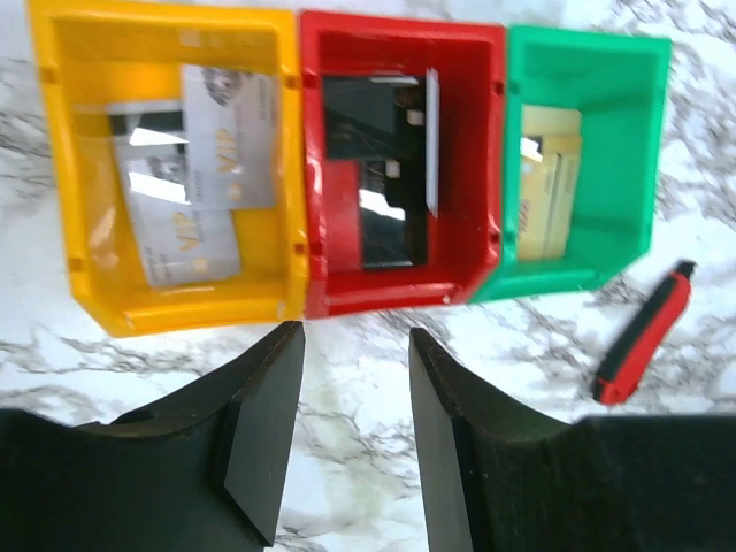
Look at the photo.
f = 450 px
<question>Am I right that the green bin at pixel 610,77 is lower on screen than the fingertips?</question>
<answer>nope</answer>
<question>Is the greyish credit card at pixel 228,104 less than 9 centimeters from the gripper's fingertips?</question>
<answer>nope</answer>
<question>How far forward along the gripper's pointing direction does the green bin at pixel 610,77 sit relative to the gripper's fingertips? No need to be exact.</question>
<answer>about 24 centimeters</answer>
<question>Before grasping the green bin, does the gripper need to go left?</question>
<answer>nope</answer>
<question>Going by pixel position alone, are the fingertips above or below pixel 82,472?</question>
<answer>above</answer>
